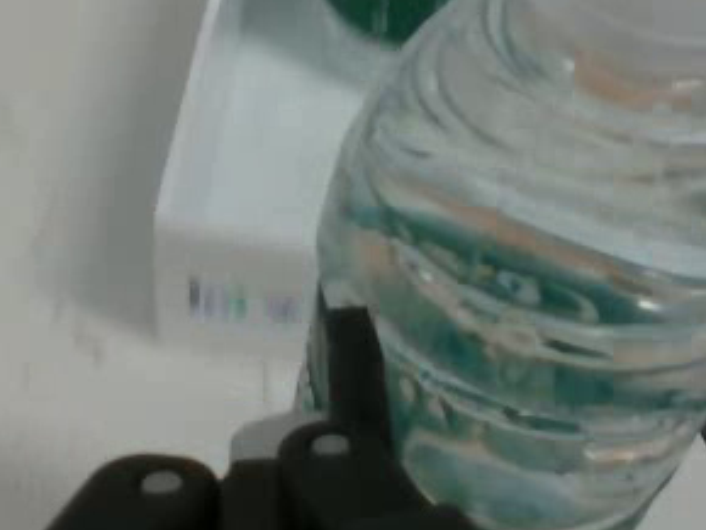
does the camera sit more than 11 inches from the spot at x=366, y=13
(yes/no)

yes

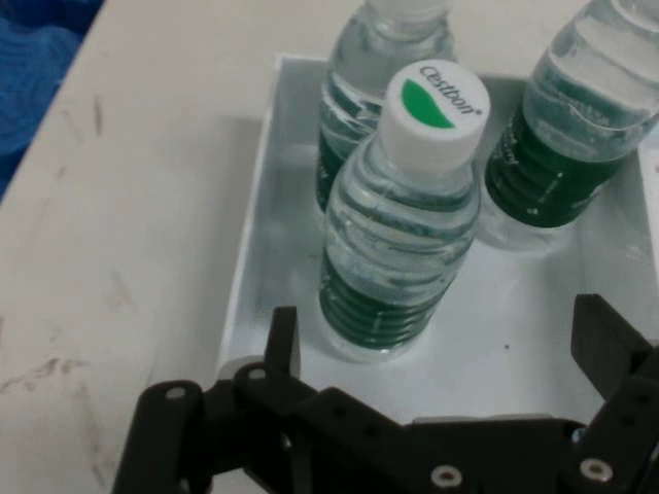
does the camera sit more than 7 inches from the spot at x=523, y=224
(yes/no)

yes

